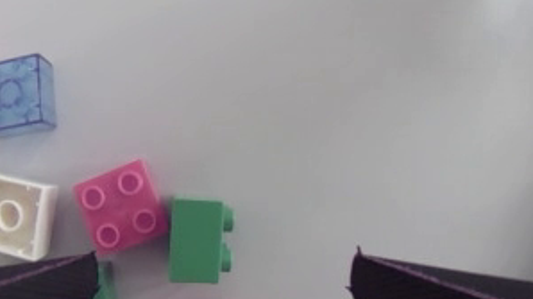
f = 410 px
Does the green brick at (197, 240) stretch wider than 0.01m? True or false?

True.

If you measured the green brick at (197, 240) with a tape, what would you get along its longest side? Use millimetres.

31mm.

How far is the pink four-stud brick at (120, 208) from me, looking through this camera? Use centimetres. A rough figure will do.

16cm.

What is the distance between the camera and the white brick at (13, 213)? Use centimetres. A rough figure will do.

16cm.

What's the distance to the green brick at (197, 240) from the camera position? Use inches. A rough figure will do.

6in.

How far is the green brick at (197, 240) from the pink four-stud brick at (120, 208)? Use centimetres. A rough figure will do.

3cm.

